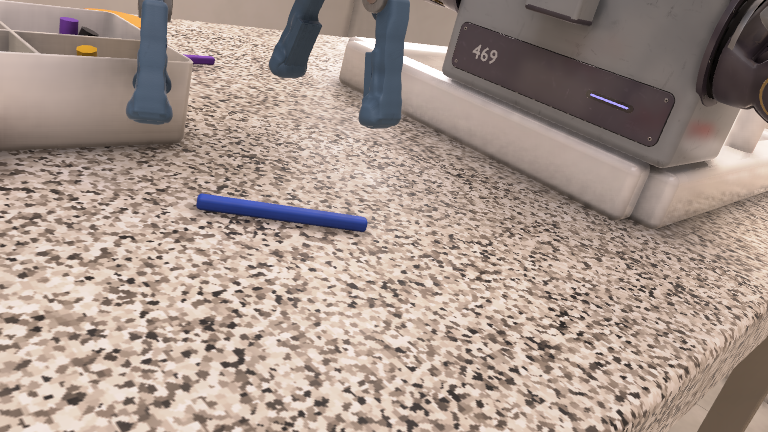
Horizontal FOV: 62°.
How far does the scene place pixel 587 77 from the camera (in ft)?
2.108

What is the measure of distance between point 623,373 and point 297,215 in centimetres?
23.3

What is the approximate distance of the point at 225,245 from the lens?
1.298 ft

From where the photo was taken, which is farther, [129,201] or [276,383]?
[129,201]

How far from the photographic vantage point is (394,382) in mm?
314

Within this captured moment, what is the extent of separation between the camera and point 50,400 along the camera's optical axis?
251mm

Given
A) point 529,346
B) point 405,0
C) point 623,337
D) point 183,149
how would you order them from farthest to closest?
point 183,149 → point 623,337 → point 529,346 → point 405,0

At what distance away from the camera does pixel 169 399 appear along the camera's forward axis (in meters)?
0.267

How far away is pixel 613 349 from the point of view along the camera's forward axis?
0.398 meters

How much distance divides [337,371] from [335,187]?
0.785ft

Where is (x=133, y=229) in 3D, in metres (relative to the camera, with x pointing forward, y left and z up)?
(0.385, 0.152, -0.008)

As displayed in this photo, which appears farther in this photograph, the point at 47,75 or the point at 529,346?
the point at 47,75

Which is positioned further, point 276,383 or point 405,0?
point 405,0

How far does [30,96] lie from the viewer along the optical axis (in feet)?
1.408

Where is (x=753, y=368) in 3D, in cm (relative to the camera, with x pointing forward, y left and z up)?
(127.6, -74.3, -30.7)

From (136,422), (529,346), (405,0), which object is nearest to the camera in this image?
(136,422)

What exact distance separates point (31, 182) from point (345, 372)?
9.77 inches

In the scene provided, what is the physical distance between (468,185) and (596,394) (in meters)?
0.300

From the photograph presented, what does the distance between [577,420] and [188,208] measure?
10.86 inches

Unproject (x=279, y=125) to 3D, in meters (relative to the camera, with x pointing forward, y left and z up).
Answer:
(0.641, 0.106, 0.091)

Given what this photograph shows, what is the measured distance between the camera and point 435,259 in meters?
0.451

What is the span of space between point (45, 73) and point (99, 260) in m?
0.163

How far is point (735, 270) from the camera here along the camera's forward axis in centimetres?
58.7
